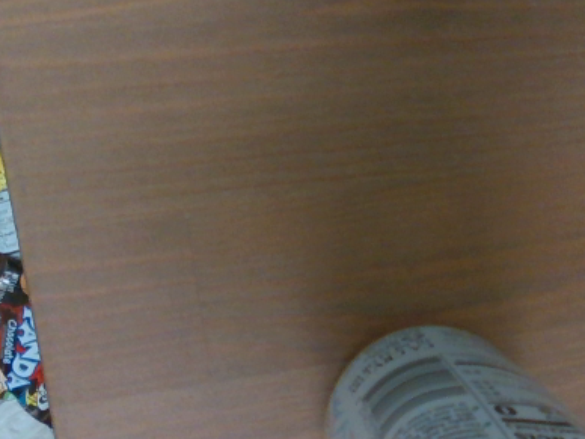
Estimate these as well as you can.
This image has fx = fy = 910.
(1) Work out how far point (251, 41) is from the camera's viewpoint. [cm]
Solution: 23.5 centimeters
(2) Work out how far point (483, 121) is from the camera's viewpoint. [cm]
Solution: 24.0 centimeters
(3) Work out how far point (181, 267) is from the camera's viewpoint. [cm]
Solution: 23.9 centimeters
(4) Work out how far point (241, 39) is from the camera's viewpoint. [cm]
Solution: 23.5 centimeters
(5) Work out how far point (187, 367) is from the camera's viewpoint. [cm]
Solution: 24.2 centimeters
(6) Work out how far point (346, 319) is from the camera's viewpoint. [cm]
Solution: 24.3 centimeters
